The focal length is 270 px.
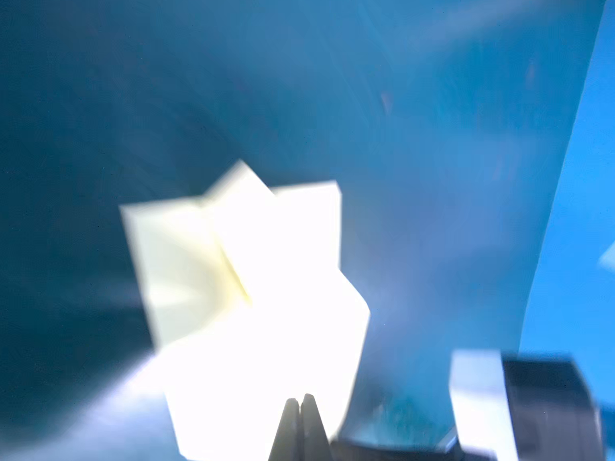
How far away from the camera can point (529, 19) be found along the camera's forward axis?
0.28 m

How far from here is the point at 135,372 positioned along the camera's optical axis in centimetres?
10.2

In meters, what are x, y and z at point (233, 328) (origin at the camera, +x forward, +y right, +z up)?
(0.125, -0.035, -0.044)

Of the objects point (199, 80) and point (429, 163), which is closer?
point (199, 80)

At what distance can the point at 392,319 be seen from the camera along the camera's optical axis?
0.21 m

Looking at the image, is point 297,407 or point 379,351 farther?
point 379,351

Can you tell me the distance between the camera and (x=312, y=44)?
0.13 metres

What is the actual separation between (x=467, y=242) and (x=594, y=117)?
374 mm

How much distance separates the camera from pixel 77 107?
0.259 ft

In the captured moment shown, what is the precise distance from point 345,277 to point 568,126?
550 millimetres

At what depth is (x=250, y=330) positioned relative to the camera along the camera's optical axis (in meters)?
0.13

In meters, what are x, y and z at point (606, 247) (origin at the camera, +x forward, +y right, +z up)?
(0.435, 0.471, -0.025)

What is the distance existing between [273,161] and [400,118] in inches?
3.82

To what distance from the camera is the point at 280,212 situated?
0.418 ft

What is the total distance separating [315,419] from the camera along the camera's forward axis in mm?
76

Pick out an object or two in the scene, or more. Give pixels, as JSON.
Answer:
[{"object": "glaring paper plane", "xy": [265, 321]}]

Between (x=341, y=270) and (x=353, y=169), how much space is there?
56 mm
